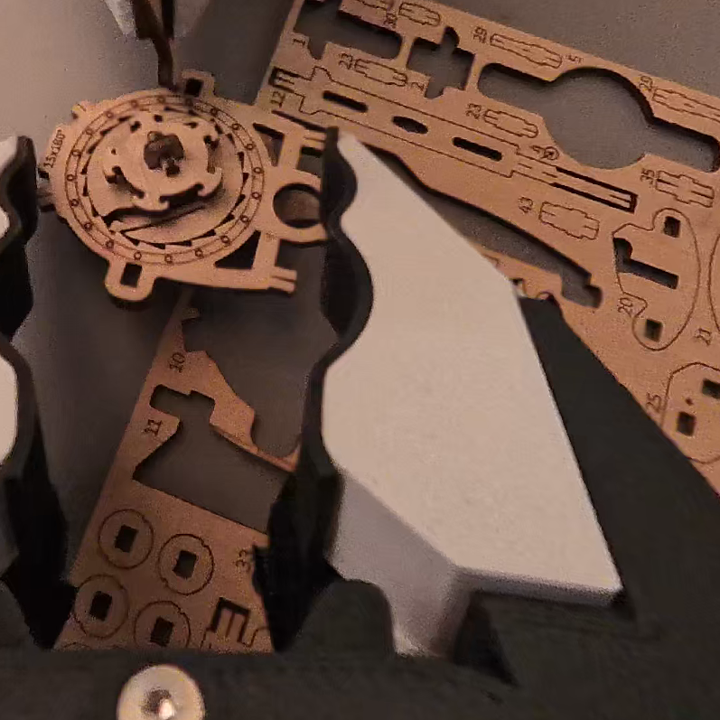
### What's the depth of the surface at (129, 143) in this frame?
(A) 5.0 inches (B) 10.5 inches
A

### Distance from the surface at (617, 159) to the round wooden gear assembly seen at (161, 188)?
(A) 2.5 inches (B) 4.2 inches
B

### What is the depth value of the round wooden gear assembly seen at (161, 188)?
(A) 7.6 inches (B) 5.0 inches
B

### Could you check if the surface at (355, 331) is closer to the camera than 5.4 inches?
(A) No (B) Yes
B

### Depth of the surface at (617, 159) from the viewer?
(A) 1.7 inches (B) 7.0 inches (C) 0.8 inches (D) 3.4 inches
B

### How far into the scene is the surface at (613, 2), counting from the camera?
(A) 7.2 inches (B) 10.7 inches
A

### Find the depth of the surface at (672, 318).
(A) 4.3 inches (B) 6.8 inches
B

